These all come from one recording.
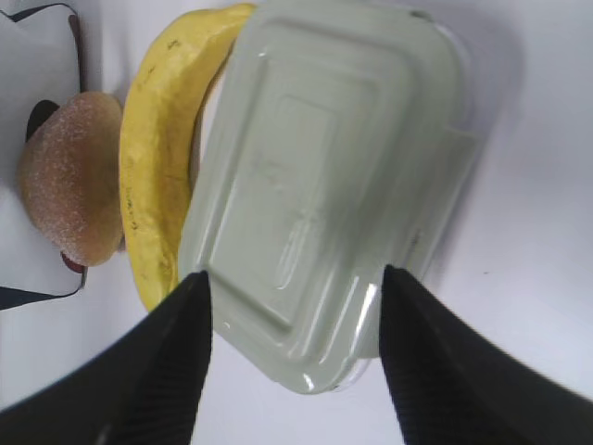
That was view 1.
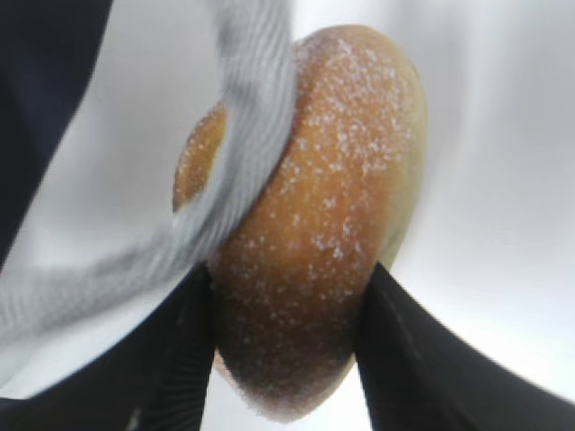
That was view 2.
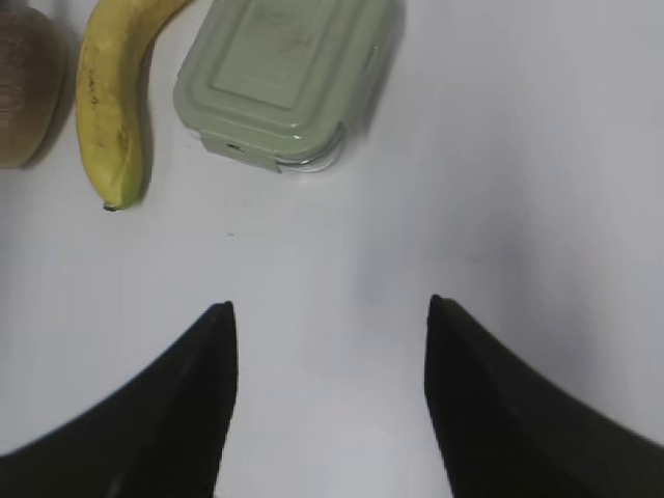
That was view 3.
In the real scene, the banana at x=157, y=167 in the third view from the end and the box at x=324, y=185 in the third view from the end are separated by 14.1 centimeters, point to point.
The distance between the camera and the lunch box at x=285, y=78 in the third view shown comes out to 28.1 centimeters.
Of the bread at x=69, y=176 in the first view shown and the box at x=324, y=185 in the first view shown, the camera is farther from the bread.
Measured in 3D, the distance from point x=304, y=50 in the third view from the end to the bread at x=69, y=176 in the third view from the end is 18.7 centimeters.
